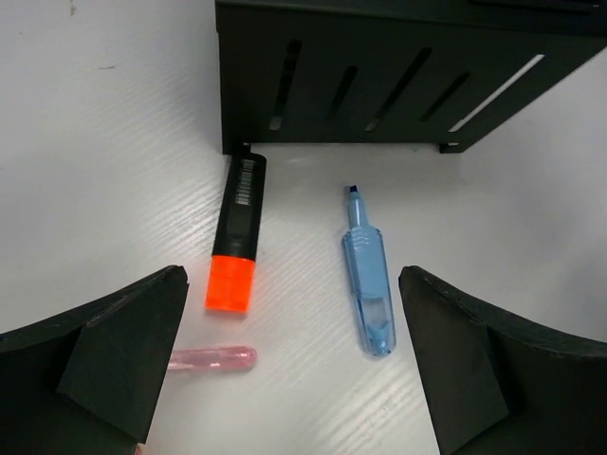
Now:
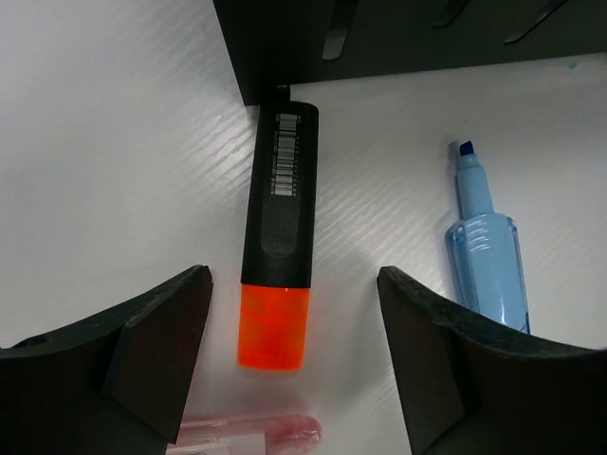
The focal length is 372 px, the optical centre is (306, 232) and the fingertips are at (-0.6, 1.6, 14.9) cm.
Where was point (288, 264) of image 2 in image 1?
[242, 244]
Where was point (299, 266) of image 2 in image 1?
[249, 246]
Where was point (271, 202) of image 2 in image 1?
[235, 207]
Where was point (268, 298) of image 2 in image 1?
[229, 264]
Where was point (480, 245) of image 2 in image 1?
[360, 242]
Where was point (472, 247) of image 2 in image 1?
[356, 243]
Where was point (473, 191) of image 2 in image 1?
[357, 212]
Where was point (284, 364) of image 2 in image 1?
[236, 307]
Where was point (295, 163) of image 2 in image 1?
[251, 187]
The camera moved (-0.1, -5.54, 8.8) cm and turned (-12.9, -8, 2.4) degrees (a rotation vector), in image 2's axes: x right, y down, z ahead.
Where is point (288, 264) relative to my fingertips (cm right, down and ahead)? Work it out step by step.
In image 1: (242, 244)
Lens distortion: small
Corrected for the turn = (242, 244) rotated by (12.9, 8, -2.4) degrees = (293, 161)
Shift in y = 161 - 264 = -103 px
Pixels from centre = 161 - 232 = -71 px
Depth = (focal length * move down - pixels from centre * move ahead) / shift = (372 * (-5.54) - (-71) * 8.8) / (-103) = (-2060.88 - (-624.8)) / (-103) = -1436.08 / (-103) = 13.9 cm
Right of the camera = (x - centre x) * depth / focal length = (288 - 306) * 13.9 / 372 = -0.7 cm
Down from the camera = (y - centre y) * depth / focal length = (264 - 232) * 13.9 / 372 = 1.2 cm
From the fingertips = (right, down, depth) - fingertips = (-0.7, 1.2, 13.9) - (-0.6, 1.6, 14.9) = (-0.1, -0.4, -1.0) cm
Would closing now pinch that exact spot? maybe
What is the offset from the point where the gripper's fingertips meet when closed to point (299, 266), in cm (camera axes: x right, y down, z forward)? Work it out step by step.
In image 1: (249, 246)
Lens distortion: small
Corrected for the turn = (249, 246) rotated by (12.9, 8, -2.4) degrees = (300, 163)
Shift in y = 163 - 266 = -103 px
Pixels from centre = 163 - 232 = -69 px
Depth = (focal length * move down - pixels from centre * move ahead) / shift = (372 * (-5.54) - (-69) * 8.8) / (-103) = (-2060.88 - (-607.2)) / (-103) = -1453.68 / (-103) = 14.1 cm
Right of the camera = (x - centre x) * depth / focal length = (299 - 306) * 14.1 / 372 = -0.3 cm
Down from the camera = (y - centre y) * depth / focal length = (266 - 232) * 14.1 / 372 = 1.3 cm
From the fingertips = (right, down, depth) - fingertips = (-0.3, 1.3, 14.1) - (-0.6, 1.6, 14.9) = (0.3, -0.3, -0.8) cm
Would closing now pinch that exact spot? yes
